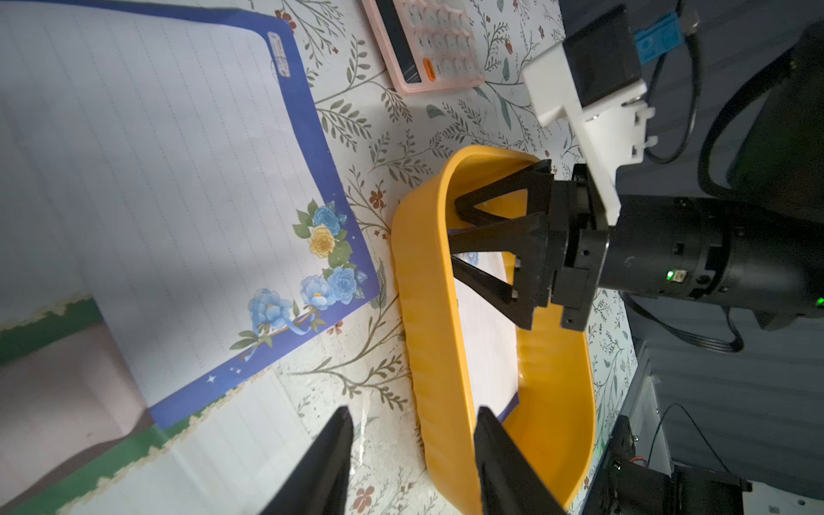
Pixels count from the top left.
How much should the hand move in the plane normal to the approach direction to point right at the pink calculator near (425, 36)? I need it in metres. 0.011 metres right; 0.132 metres up
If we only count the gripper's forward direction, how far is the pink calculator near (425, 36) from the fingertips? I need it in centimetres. 22.0 centimetres
